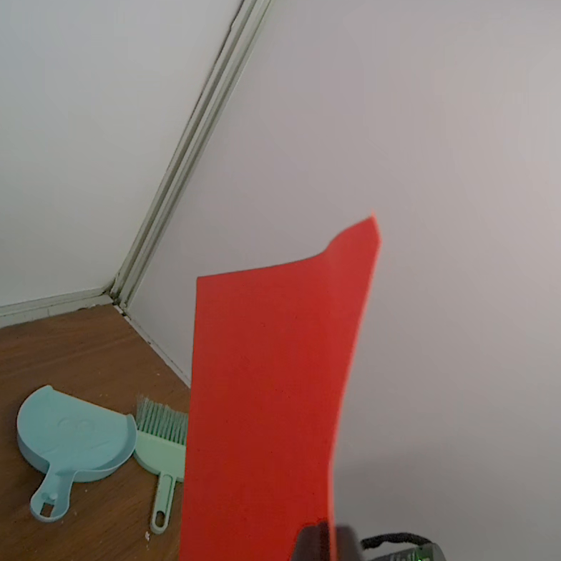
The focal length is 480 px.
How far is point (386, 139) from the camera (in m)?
0.675
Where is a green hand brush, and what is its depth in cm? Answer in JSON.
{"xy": [159, 451], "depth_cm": 67.2}
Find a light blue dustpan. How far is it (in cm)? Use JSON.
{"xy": [79, 440], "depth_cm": 61.3}
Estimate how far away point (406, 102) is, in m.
0.659
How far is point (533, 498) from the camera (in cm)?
64.0
